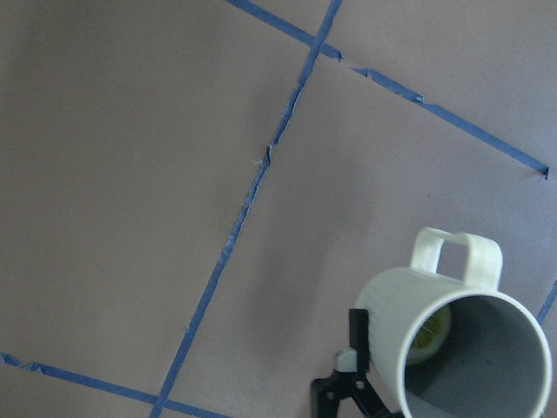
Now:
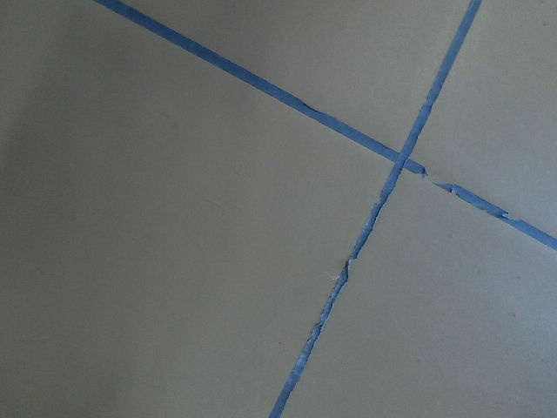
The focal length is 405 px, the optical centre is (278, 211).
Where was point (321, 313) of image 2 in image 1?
[246, 197]
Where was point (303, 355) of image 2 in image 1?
[231, 237]
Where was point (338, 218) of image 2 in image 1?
[258, 104]
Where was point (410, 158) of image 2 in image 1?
[325, 42]
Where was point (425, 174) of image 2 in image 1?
[341, 59]
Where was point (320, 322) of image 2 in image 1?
[246, 205]
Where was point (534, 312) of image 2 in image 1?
[448, 191]
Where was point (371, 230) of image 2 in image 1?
[290, 115]
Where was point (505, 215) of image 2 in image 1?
[419, 99]
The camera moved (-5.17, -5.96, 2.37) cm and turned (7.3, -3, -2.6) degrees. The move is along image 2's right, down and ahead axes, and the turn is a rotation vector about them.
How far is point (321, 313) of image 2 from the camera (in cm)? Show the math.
Same point in image 1: (246, 197)
Lens distortion: small
With the camera's turn undone = (246, 197) rotated by (-7.3, 3, 2.6) degrees = (267, 248)
Parallax in y = 248 − 313 = -65 px
Pixels from centre = 248 − 211 = 37 px
Depth = (focal length × move down − pixels from centre × move ahead) ÷ parallax = (405 × (-5.96) − 37 × 2.37) ÷ (-65) = (-2413.8 − 87.69) ÷ (-65) = -2501.49 ÷ (-65) = 38.5 cm
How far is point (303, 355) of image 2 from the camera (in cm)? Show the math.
Same point in image 1: (231, 237)
Lens distortion: small
With the camera's turn undone = (231, 237) rotated by (-7.3, 3, 2.6) degrees = (249, 288)
Parallax in y = 288 − 355 = -67 px
Pixels from centre = 288 − 211 = 77 px
Depth = (focal length × move down − pixels from centre × move ahead) ÷ parallax = (405 × (-5.96) − 77 × 2.37) ÷ (-67) = (-2413.8 − 182.49) ÷ (-67) = -2596.29 ÷ (-67) = 38.8 cm
